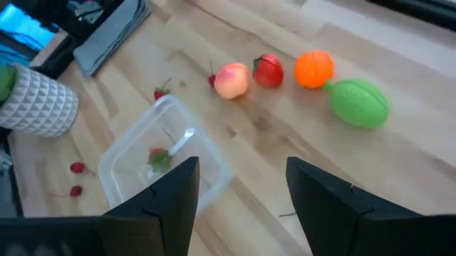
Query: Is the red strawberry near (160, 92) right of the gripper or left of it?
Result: left
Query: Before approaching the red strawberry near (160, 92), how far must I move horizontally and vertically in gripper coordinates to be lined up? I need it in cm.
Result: left 14.0 / down 3.7
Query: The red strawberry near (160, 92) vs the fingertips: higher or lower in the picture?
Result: higher
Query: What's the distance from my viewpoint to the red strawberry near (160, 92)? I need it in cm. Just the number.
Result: 44.8
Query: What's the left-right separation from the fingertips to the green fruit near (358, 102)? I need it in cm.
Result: right 13.8
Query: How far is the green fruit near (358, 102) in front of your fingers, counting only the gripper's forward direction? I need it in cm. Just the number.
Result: 15.9
